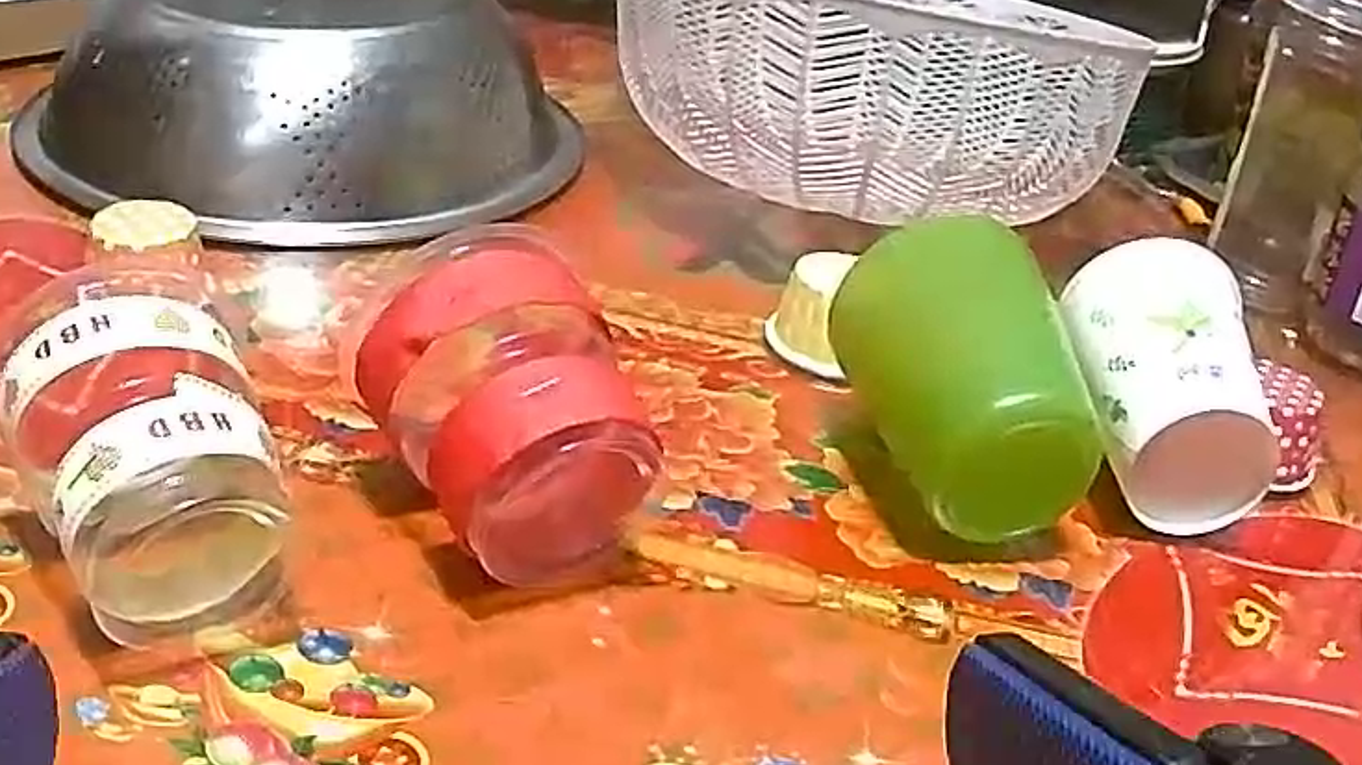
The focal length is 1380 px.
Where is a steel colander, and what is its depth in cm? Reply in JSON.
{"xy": [288, 91], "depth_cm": 53.6}
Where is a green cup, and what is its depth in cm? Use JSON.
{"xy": [945, 325], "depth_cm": 38.6}
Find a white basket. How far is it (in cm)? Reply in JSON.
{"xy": [853, 91], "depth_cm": 49.5}
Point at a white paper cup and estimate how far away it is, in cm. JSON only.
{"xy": [1151, 315], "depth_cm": 40.5}
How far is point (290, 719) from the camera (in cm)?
31.3
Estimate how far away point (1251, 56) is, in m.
0.699
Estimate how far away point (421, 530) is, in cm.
38.1
